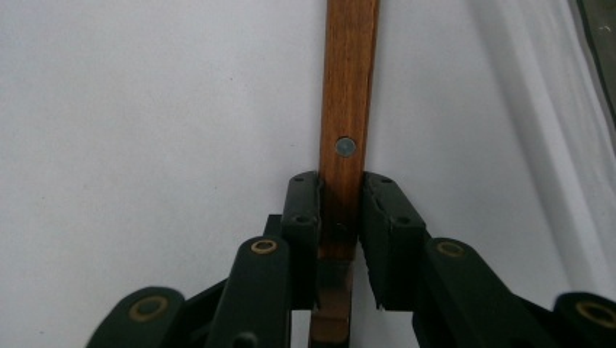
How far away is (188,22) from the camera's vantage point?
3.87 inches

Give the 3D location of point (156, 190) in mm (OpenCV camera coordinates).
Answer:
(-50, 5, 103)

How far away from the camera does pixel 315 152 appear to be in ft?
0.305

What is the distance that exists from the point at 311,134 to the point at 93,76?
0.234ft

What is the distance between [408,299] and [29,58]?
13.0 centimetres

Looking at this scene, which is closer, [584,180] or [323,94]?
[323,94]

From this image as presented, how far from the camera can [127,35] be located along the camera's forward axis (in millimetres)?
98

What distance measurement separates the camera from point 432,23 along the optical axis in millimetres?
101

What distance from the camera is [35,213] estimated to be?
0.103 meters

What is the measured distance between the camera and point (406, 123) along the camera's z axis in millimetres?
104

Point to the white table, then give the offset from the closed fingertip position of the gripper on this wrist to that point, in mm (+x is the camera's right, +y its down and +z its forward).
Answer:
(146, 109), offset (-61, -27, -12)

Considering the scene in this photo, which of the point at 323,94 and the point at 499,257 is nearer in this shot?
the point at 323,94

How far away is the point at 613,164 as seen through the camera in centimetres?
10.8

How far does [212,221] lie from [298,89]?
0.169 ft

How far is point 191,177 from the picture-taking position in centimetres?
10.3

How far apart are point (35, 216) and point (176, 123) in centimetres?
5.6

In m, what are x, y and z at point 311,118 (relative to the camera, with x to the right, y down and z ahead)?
(0.001, -0.018, 0.101)
